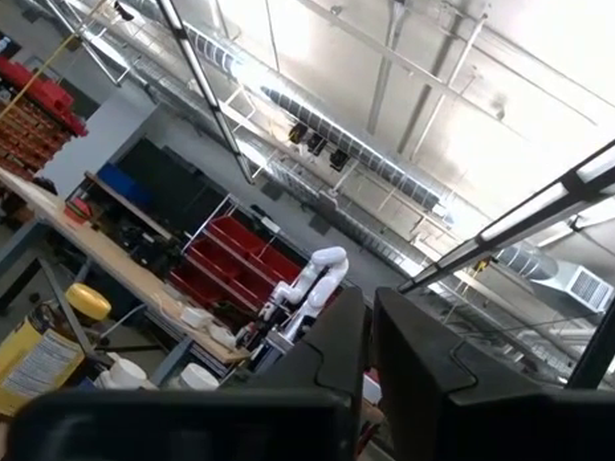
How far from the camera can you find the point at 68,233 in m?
2.435

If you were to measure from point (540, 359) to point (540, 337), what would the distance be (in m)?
0.352

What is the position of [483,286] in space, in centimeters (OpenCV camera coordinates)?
(203.2, 65.0, 482.5)

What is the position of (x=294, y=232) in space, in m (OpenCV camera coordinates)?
(-0.137, 0.024, 5.052)

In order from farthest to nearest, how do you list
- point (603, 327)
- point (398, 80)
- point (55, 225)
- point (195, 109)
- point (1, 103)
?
point (195, 109) > point (1, 103) > point (398, 80) > point (55, 225) > point (603, 327)

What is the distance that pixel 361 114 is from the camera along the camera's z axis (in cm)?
411.9

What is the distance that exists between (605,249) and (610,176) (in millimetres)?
2056

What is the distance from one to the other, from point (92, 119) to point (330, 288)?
3.957 meters

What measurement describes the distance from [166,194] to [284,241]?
144.2 centimetres

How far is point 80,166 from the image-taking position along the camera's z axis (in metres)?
4.963

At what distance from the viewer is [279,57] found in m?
4.289

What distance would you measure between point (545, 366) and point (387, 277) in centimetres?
208.4

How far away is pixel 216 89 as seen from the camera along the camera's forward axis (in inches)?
199.52

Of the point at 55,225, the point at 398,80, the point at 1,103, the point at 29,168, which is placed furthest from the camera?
the point at 29,168

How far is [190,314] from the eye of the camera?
101.11 inches

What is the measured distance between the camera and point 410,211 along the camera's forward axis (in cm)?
495.3

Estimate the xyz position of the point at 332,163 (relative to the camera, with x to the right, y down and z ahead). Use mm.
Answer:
(280, -739, 4757)

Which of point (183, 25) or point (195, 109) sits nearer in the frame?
point (183, 25)

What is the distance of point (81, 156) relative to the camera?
4.986 metres

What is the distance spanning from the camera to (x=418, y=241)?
191.91 inches

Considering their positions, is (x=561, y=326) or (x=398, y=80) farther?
(x=561, y=326)

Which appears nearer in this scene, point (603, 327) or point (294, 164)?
point (603, 327)

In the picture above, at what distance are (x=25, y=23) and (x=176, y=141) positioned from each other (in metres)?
1.861
